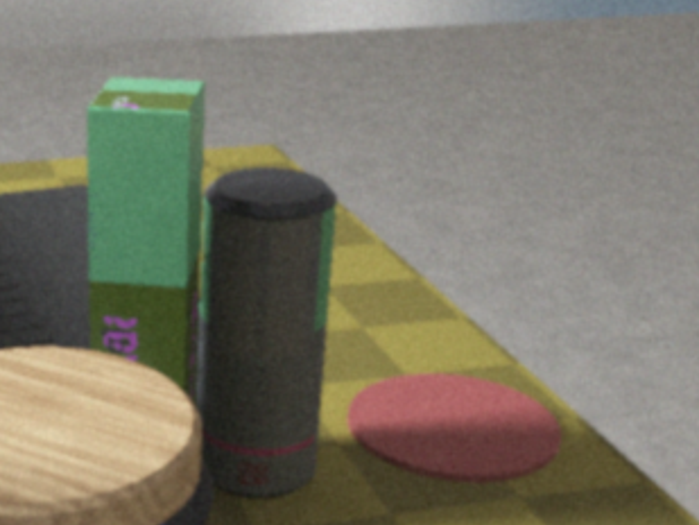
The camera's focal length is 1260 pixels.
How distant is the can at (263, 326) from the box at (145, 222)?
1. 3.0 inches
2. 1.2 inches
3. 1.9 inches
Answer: 1
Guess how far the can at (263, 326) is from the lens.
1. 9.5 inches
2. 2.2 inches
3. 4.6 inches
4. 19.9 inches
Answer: 4
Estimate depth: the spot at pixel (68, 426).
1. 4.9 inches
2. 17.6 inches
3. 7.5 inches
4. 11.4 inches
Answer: 4
